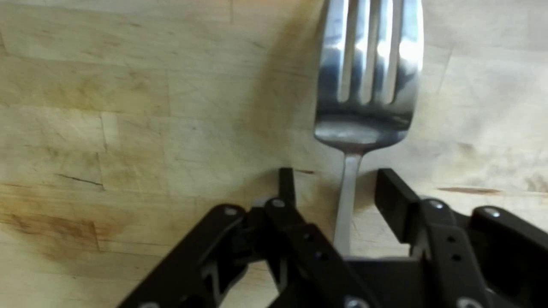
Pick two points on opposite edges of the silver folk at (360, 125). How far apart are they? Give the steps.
Physical size ≈ 4.0 cm
Edges: (314, 123), (409, 129)
Apparent size = √((409 - 314)² + (129 - 123)²) = 95 px
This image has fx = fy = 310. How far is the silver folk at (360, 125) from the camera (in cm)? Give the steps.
Depth = focal length × physical size / apparent size = 310 × 4.0 / 95 = 13.1 cm
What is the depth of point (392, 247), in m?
0.188
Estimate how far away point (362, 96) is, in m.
0.129
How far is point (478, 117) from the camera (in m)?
0.151
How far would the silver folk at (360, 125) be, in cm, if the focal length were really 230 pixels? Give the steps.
Depth = focal length × physical size / apparent size = 230 × 4.0 / 95 = 9.7 cm
